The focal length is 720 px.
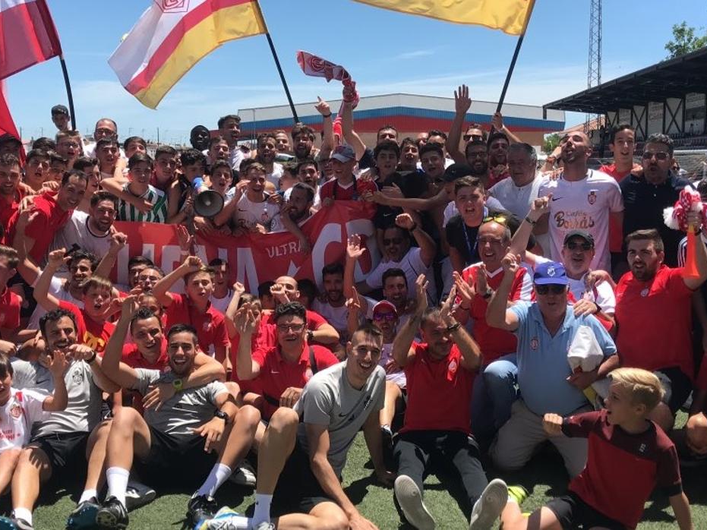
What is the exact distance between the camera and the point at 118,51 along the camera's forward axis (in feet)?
32.0

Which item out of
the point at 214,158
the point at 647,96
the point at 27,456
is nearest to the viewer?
the point at 27,456

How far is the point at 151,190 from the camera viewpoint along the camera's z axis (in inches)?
304

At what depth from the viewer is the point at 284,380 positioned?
5441 mm

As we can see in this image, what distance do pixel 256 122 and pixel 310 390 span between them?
6538cm

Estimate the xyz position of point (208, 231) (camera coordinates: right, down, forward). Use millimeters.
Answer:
(-1566, -356, 7716)

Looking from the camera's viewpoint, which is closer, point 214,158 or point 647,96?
point 214,158

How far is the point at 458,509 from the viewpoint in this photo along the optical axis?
4.88 meters

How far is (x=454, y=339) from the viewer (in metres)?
5.17

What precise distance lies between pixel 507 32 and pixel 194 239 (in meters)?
4.51

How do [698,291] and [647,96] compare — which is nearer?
[698,291]

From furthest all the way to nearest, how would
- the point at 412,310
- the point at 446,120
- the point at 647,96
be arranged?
the point at 446,120 > the point at 647,96 > the point at 412,310

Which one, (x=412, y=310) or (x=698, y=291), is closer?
(x=698, y=291)

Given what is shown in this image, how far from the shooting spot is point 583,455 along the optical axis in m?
5.12

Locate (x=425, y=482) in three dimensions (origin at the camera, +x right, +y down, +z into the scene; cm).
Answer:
(53, 160, 529)

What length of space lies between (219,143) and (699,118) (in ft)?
105

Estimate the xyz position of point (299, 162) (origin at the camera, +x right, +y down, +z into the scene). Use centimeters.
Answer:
(-67, -127, 885)

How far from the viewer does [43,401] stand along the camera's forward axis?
16.8ft

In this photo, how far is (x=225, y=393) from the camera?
518 centimetres

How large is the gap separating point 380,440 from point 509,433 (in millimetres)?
985

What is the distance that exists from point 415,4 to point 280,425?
6004 millimetres

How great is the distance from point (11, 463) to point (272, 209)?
395cm

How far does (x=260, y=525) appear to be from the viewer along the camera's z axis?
4268mm
